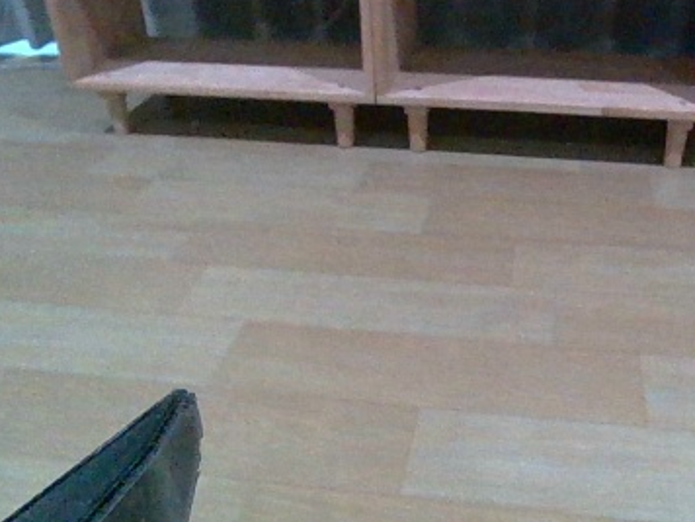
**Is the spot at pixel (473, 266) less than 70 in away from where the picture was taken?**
yes

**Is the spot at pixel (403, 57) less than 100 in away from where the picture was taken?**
yes

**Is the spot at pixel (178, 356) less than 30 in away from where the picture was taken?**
no

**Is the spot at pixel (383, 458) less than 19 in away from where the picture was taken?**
no

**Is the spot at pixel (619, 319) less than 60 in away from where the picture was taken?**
yes

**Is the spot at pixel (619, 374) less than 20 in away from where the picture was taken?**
no

